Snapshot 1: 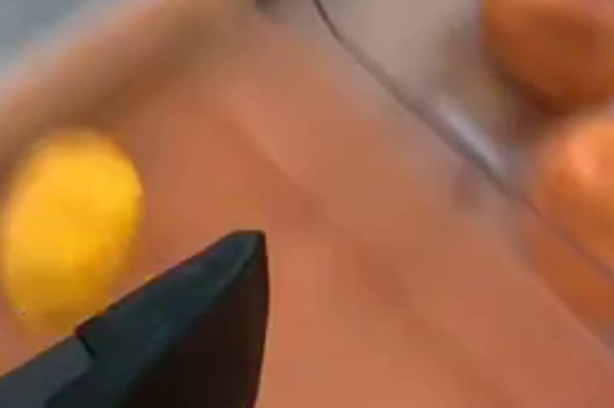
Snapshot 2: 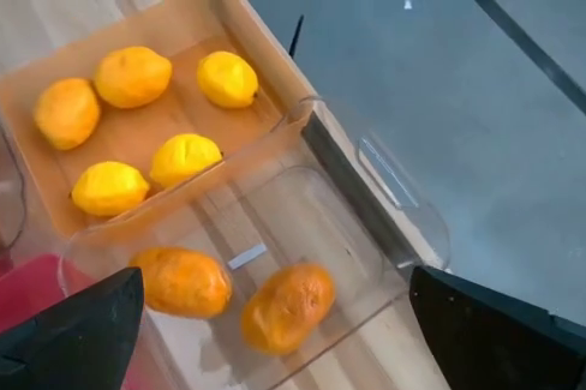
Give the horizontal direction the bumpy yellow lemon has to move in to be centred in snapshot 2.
right
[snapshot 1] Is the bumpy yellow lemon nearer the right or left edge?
left
